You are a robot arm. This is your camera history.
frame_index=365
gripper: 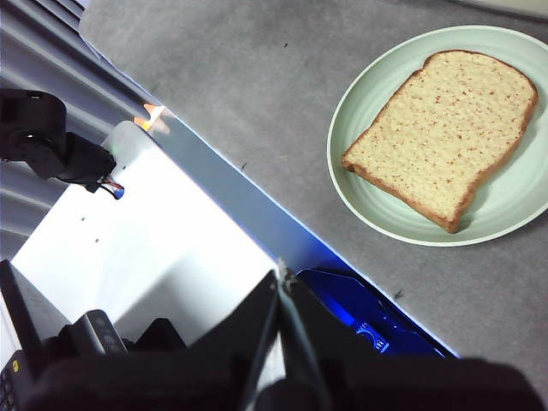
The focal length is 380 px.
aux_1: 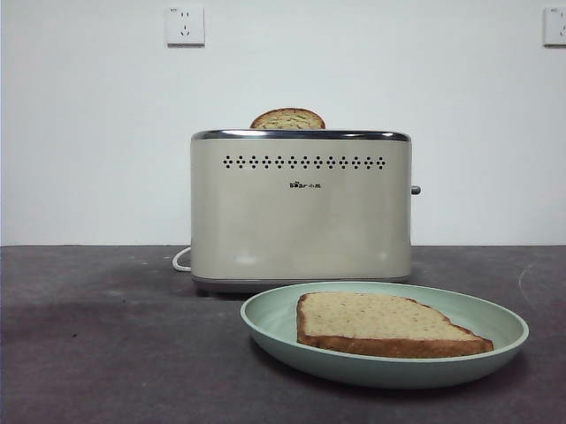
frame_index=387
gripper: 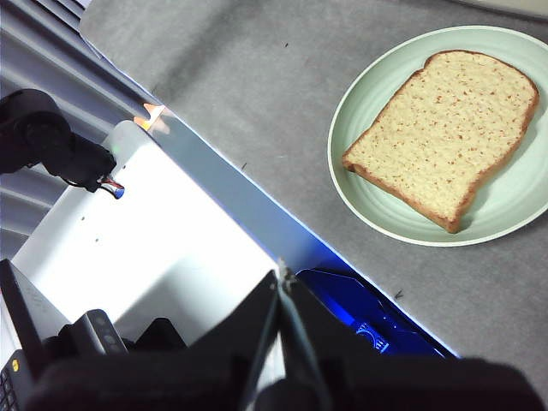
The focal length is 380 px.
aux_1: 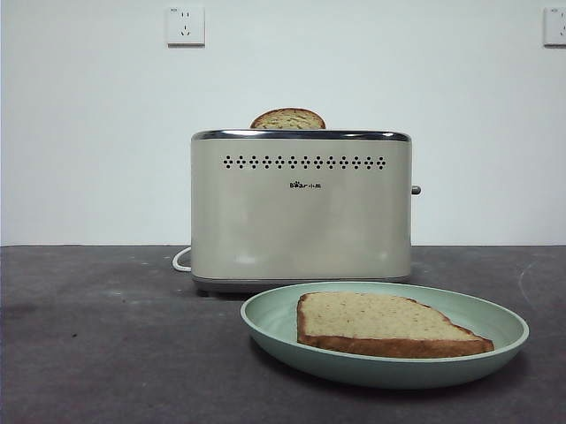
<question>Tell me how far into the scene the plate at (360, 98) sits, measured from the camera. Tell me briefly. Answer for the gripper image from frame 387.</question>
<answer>38.1 cm or so.</answer>
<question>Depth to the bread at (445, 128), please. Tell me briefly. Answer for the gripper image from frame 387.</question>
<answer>32.5 cm from the camera.</answer>
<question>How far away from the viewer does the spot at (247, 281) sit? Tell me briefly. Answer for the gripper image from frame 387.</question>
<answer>39.5 cm from the camera.</answer>
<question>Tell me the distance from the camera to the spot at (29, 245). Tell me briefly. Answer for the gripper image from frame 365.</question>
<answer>Depth: 59.2 cm.</answer>
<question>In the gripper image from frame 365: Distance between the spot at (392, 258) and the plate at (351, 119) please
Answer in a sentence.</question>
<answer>That's roughly 14.1 cm.</answer>
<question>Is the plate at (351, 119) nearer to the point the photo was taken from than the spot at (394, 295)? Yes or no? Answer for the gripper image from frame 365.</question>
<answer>no</answer>
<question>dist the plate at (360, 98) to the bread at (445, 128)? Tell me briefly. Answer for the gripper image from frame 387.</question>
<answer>Roughly 9.2 cm.</answer>
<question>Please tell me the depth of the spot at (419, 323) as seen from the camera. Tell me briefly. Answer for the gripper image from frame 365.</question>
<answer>Somewhere near 30.9 cm.</answer>
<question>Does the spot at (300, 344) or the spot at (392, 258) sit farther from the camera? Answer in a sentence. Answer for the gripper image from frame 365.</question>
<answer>The spot at (392, 258) is further away.</answer>
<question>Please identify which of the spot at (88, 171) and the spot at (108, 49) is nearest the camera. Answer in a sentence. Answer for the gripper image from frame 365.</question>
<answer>The nearer one is the spot at (88, 171).</answer>
